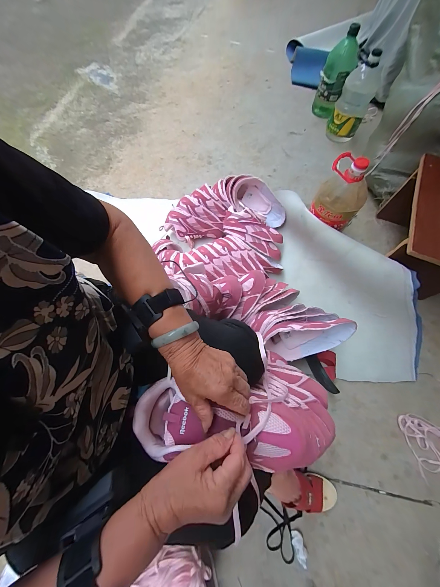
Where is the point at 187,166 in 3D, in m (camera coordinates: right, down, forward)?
(-0.177, -0.689, 1.150)

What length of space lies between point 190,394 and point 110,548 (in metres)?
0.141

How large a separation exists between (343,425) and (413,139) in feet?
3.568

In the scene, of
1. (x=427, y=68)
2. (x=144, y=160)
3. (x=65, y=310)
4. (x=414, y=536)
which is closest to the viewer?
(x=65, y=310)

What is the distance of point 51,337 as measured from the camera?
195mm

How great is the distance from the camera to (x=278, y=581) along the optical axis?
558 millimetres

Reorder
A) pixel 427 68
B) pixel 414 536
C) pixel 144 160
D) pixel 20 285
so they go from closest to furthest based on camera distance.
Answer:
pixel 20 285 → pixel 414 536 → pixel 427 68 → pixel 144 160

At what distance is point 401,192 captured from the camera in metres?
0.846

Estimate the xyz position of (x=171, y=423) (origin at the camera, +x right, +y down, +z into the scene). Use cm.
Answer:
(-6.7, 18.3, 29.7)

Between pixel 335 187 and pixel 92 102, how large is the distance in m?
1.645

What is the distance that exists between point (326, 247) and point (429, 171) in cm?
44.2

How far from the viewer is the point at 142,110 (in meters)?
1.304

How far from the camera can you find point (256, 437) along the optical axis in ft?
0.957

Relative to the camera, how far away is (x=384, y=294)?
0.708 meters

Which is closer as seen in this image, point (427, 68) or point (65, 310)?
point (65, 310)

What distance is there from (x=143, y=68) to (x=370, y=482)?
255.7 centimetres

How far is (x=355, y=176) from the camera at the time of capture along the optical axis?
653 mm

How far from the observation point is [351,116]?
41.94 inches

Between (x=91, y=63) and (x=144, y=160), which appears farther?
(x=91, y=63)

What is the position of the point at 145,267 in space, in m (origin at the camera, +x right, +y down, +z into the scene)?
(-0.100, -0.036, 0.286)

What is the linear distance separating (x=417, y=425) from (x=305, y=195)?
1027 mm

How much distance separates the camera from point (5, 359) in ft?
0.519

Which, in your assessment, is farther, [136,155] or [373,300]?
[136,155]
